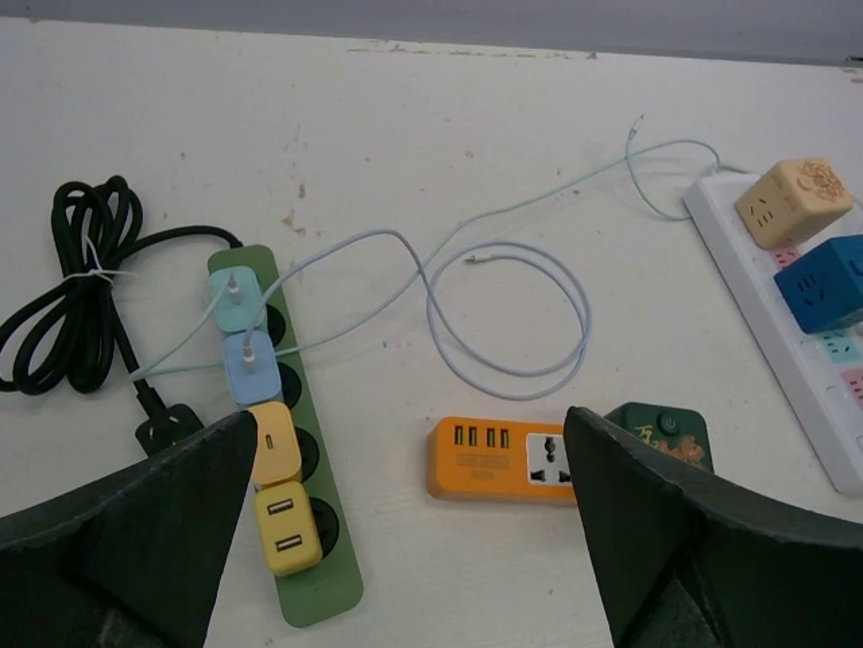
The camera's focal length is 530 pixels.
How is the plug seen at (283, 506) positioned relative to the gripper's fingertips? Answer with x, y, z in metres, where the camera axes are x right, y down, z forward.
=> (-0.070, 0.064, 0.112)
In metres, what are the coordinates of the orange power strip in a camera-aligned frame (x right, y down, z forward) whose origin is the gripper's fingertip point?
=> (0.034, 0.059, 0.188)
